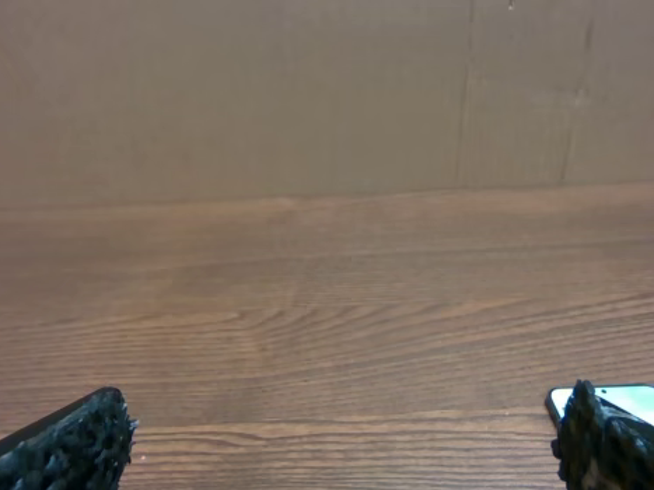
**How far should you strafe to line up with the phone? Answer in inches. Answer in a sentence.**
The side-to-side move that centers the gripper on the phone is 7.3 inches right.

**Let me know the depth of the phone. Answer in inches. Answer in a sentence.**
From where the picture was taken, the phone is about 11.5 inches away.

